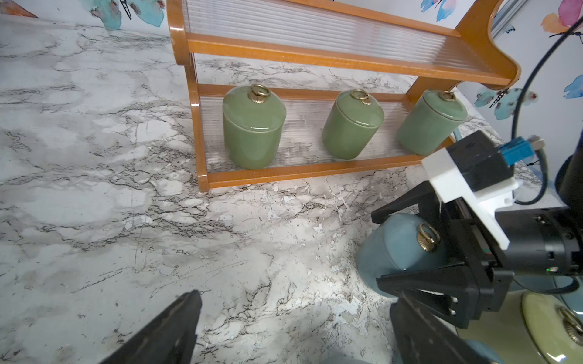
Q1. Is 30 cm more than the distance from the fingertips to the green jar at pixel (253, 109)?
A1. yes

